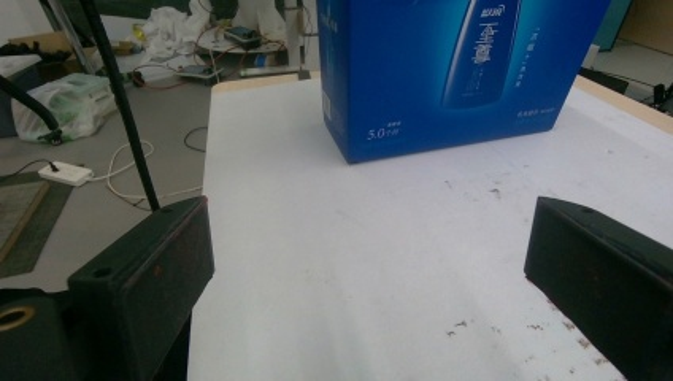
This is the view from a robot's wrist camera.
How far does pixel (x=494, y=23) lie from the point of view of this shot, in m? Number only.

0.301

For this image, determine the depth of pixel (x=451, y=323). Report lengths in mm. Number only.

220

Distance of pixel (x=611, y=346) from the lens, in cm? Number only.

7.1

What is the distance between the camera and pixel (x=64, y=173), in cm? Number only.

152.1

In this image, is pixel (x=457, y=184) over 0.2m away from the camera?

yes

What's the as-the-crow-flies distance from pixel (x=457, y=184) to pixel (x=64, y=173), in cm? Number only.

178.4

